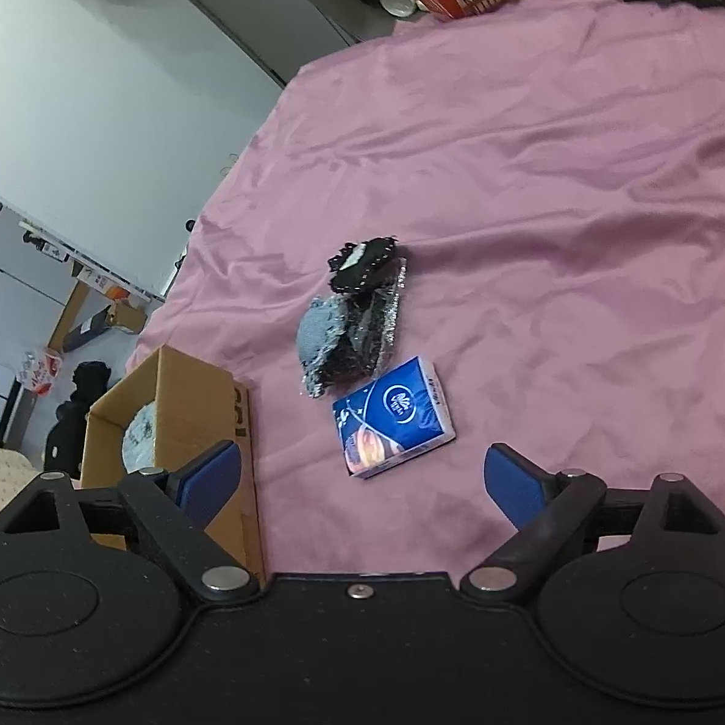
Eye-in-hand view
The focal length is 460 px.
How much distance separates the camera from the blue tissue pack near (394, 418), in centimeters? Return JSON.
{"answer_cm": 25.9}
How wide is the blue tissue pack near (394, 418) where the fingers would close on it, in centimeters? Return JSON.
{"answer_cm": 7.0}
